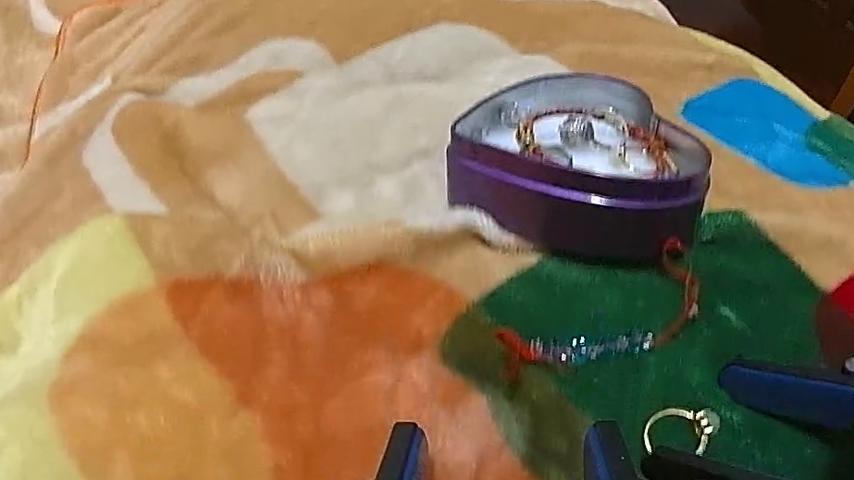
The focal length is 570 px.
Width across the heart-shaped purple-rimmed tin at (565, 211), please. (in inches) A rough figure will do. 4 in
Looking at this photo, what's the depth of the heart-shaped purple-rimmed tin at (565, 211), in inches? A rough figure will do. 8 in
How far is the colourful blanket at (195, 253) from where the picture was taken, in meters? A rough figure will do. 0.16 m
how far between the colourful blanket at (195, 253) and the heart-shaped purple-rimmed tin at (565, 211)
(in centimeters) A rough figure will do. 13 cm
